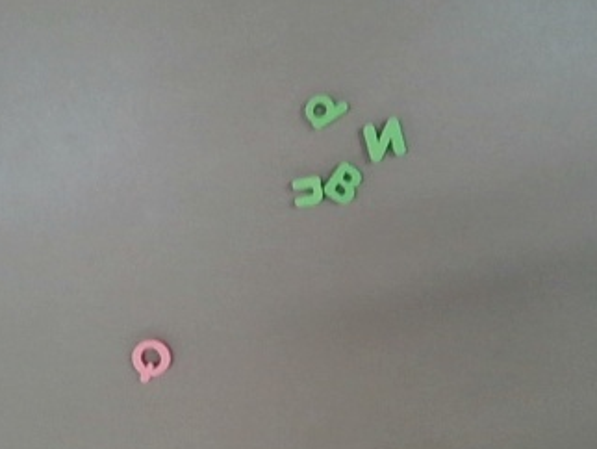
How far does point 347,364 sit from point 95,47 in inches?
13.51

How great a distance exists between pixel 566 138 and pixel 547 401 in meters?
0.23

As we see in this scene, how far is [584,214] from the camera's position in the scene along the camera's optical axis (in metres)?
0.63

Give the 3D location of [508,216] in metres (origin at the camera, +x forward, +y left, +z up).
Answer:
(0.628, -0.177, 0.006)

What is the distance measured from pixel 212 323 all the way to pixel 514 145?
0.30 meters

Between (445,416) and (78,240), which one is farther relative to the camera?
(445,416)

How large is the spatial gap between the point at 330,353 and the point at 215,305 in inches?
4.26

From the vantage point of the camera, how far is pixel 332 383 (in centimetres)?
62.7

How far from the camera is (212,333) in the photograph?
61.5cm

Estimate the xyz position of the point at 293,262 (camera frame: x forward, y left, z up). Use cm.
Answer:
(61.6, 0.5, -3.3)

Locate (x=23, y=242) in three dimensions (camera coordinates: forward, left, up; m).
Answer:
(0.595, 0.235, -0.015)

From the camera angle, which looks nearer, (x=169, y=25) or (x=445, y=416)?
(x=169, y=25)

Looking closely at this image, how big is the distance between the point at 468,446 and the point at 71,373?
0.35 m

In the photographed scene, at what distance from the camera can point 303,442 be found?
630 mm

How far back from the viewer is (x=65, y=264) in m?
0.60

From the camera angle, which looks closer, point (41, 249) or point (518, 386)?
point (41, 249)

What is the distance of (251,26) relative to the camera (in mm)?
597

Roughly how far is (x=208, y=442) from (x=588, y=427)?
0.34 metres

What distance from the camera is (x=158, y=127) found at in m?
0.60

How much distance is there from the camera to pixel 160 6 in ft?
1.93

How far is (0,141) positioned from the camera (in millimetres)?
587
